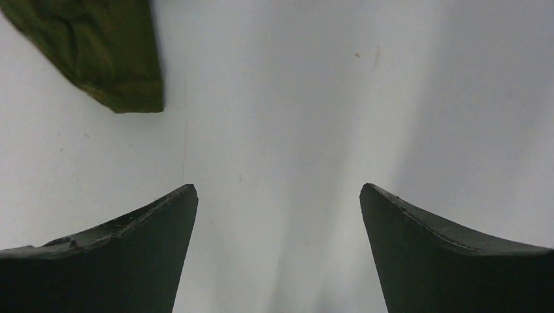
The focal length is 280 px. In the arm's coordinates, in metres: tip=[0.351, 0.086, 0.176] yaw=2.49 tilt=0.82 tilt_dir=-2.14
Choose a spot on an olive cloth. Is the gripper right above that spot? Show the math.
Olive cloth: pixel (93, 36)
Where the gripper would land: (291, 163)
Gap right in the image ≈ -0.217 m
Gap up in the image ≈ 0.139 m
Image right, in the arm's axes = (cos(yaw), sin(yaw)) = (cos(2.49), sin(2.49)) = (-0.795, 0.606)
Image up, in the arm's axes = (-sin(yaw), cos(yaw)) = (-0.606, -0.795)
Move = gap right × image right + gap up × image up = -0.217 × (-0.795, 0.606) + 0.139 × (-0.606, -0.795) = (0.088, -0.242) m
Target = tip + move = (0.351, 0.086) + (0.088, -0.242) = (0.439, -0.156) m
Length of the move = √(0.088² + (-0.242)²) = 0.258 m
Lined up (within 0.02 m)? 0.258 ≥ 0.02, so no
